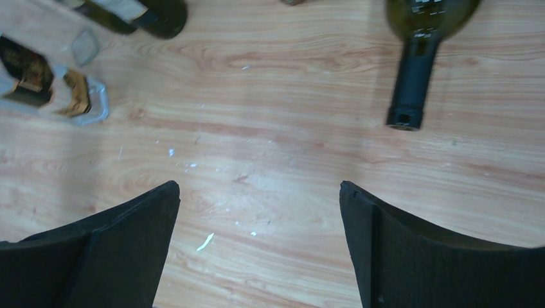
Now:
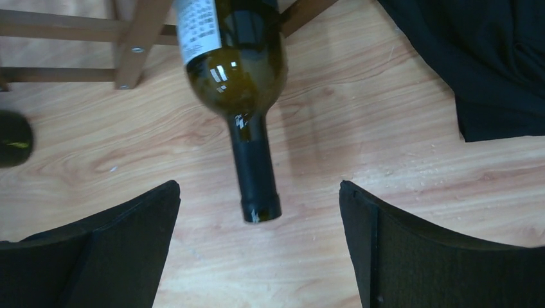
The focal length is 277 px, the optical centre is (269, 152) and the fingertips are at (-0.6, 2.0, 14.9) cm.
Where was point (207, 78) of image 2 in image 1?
out of view
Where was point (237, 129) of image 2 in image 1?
[416, 41]
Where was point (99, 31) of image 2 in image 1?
out of view
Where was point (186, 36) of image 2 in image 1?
out of view
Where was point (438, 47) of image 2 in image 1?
out of view
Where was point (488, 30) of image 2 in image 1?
out of view
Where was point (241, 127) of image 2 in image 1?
[422, 38]
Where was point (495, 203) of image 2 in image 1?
out of view
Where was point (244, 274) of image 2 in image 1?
[329, 193]
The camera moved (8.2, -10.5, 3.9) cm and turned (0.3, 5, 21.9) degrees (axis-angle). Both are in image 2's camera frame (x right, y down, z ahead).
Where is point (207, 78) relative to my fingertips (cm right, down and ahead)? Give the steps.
Match in image 1: out of view, so can't triangulate
Estimated depth ≈ 17.5 cm
Right of the camera = (x − centre x) × depth / focal length = (207 − 269) × 17.5 / 277 = -3.9 cm
Down from the camera = (y − centre y) × depth / focal length = (78 − 152) × 17.5 / 277 = -4.7 cm
Offset = (right, down, depth) − fingertips = (-3.9, -4.7, 17.5) − (-0.6, 2.0, 14.9) = (-3.3, -6.7, 2.6) cm
Between the fingers? no
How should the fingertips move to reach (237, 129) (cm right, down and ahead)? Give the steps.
Match in image 1: (416, 41)
Lens distortion: small
Without the rotation = (416, 41) rotated by (-0.3, -5, -21.9) degrees = (338, 6)
Shift in y = 6 − 129 = -123 px
Pixels from centre = 6 − 152 = -146 px
Depth = (focal length × move down − pixels from centre × move ahead) / shift = (277 × (-10.5) − (-146) × 3.9) / (-123) = (-2908.5 − (-569.4)) / (-123) = -2339.1 / (-123) = 19.0 cm
Right of the camera = (x − centre x) × depth / focal length = (237 − 269) × 19.0 / 277 = -2.2 cm
Down from the camera = (y − centre y) × depth / focal length = (129 − 152) × 19.0 / 277 = -1.6 cm
Offset = (right, down, depth) − fingertips = (-2.2, -1.6, 19.0) − (-0.6, 2.0, 14.9) = (-1.6, -3.6, 4.1) cm
Between the fingers? no
